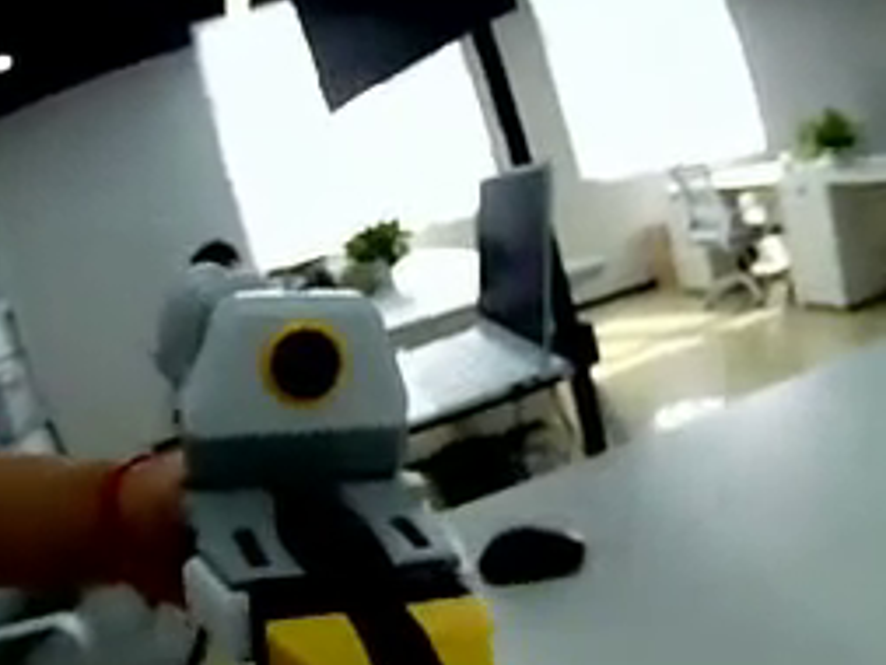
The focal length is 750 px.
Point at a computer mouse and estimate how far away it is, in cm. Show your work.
Position in the image: (527, 554)
Opposite edges: (483, 559), (583, 547)
Apparent size = √((583 − 483)² + (559 − 547)²) = 101 px
Actual size ≈ 9.4 cm
Depth = focal length × actual size / apparent size = 750 × 9.4 / 101 = 69.8 cm
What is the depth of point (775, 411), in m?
0.850
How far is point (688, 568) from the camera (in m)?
0.603
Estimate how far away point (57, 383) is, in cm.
420.6
